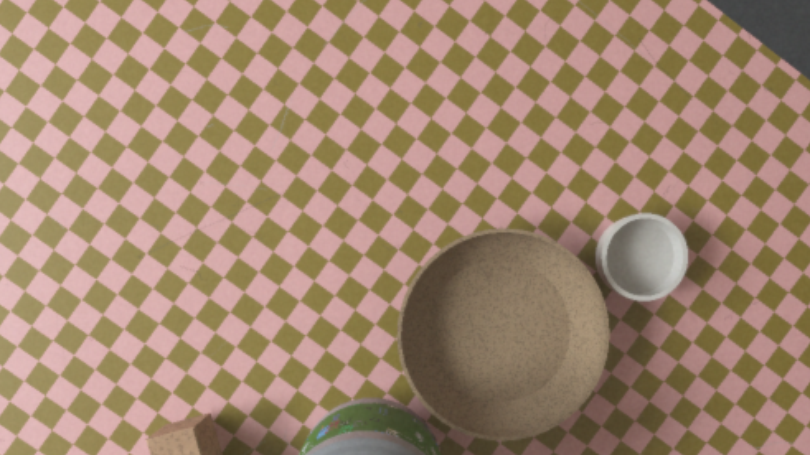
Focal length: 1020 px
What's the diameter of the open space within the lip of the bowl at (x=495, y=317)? 4 inches.
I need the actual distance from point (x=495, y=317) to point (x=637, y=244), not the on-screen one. 3 inches.
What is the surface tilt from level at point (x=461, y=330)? 0 degrees.
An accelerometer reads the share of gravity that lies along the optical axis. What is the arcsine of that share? 89 degrees.
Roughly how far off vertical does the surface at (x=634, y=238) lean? 90 degrees.
